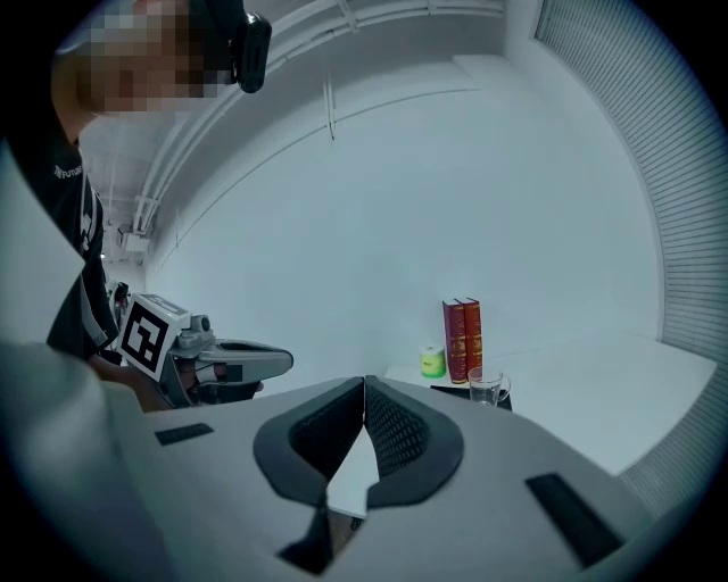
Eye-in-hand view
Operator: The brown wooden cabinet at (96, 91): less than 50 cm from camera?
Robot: No brown wooden cabinet in view, so I can't say.
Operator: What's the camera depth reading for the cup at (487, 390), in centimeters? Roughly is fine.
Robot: roughly 31 cm
